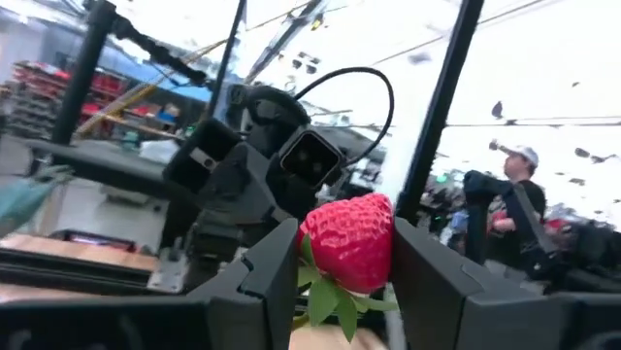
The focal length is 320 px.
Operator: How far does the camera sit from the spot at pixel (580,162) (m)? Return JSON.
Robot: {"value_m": 3.369}
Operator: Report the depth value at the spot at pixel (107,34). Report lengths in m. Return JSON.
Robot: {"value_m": 0.818}
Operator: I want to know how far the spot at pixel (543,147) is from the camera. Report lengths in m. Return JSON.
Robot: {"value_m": 3.575}
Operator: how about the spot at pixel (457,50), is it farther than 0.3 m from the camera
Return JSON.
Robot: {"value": true}
